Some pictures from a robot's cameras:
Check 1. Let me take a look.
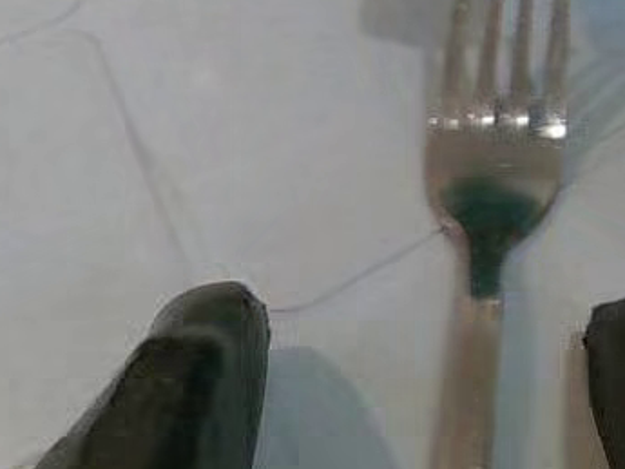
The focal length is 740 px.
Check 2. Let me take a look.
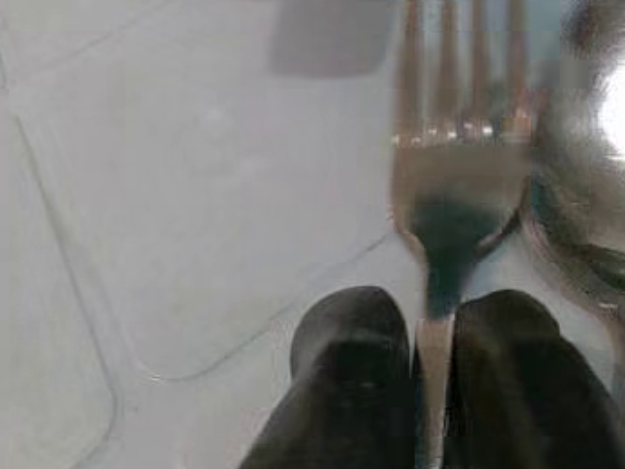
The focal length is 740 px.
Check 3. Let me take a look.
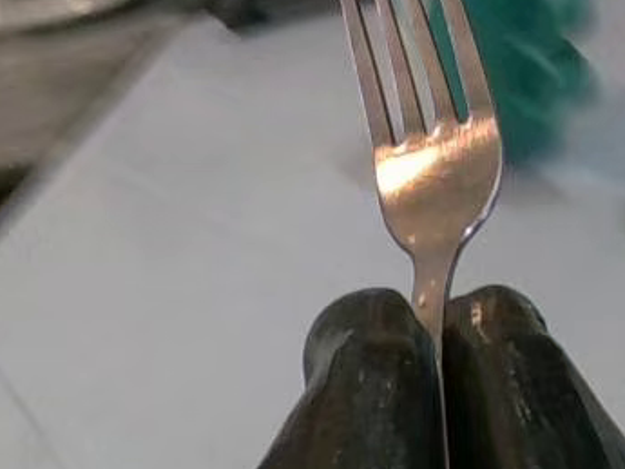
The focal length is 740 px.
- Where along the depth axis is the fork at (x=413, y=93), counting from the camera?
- 12.6 cm.
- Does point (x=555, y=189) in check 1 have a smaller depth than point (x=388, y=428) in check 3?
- No.
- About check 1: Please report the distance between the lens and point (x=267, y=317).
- 11.1 cm.
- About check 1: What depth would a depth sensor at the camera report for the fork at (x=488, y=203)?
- 11.9 cm.
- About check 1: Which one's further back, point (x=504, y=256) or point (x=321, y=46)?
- Point (x=321, y=46).
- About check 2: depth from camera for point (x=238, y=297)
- 11.6 cm.
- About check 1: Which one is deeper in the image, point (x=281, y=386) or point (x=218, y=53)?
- Point (x=218, y=53).
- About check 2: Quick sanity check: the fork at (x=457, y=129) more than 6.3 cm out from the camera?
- Yes.
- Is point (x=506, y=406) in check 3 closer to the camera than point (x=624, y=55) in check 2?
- Yes.
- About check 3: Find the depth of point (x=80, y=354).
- 26.0 cm.
